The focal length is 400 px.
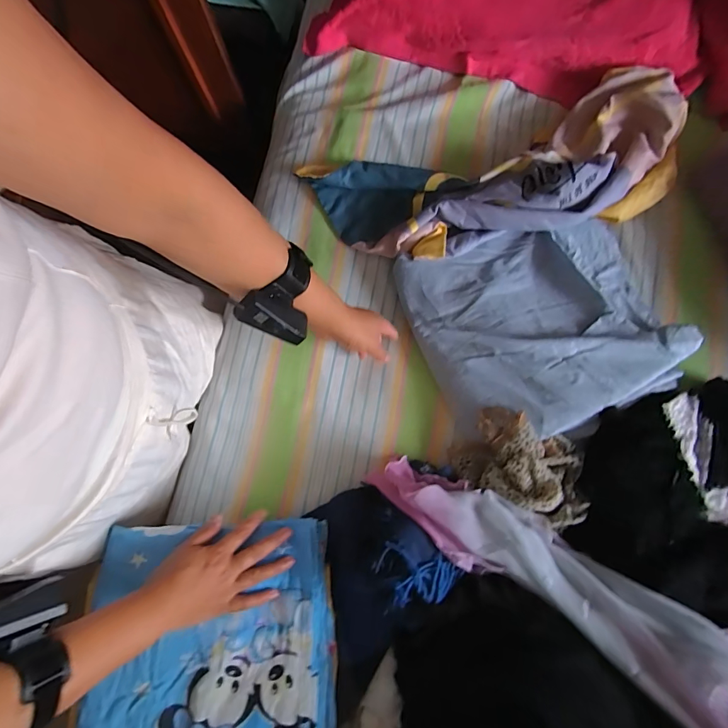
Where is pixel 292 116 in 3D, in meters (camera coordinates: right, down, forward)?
(-0.133, -0.460, 0.746)

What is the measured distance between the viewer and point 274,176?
2.304 feet

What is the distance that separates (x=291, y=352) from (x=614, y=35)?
0.743 metres

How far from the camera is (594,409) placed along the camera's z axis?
547 millimetres

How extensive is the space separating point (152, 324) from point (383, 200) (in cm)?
41.5

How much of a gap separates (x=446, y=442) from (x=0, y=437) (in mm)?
501

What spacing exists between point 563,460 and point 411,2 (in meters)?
0.759

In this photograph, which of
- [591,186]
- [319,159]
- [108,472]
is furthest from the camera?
[319,159]

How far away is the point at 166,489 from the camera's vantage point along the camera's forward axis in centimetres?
59.3

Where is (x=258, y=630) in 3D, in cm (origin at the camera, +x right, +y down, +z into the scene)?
(-12.7, 32.0, 48.2)

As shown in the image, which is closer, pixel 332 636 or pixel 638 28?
pixel 332 636

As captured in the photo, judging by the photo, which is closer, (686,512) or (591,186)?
(686,512)

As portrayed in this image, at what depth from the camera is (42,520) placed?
0.289 m

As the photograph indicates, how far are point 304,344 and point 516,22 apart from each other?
0.634 m

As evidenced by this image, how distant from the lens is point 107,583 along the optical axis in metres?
0.485

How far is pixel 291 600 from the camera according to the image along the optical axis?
0.497 metres

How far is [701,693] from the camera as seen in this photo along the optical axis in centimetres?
41.7

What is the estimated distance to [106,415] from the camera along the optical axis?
1.003ft

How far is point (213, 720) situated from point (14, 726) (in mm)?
221

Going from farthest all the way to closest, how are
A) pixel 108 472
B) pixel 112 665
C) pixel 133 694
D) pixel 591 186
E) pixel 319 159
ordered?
1. pixel 319 159
2. pixel 591 186
3. pixel 133 694
4. pixel 112 665
5. pixel 108 472

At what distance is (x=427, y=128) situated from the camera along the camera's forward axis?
70.6 cm

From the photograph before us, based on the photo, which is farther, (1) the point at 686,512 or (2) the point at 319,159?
(2) the point at 319,159

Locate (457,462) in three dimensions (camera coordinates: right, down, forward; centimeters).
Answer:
(13.5, 14.3, 58.2)
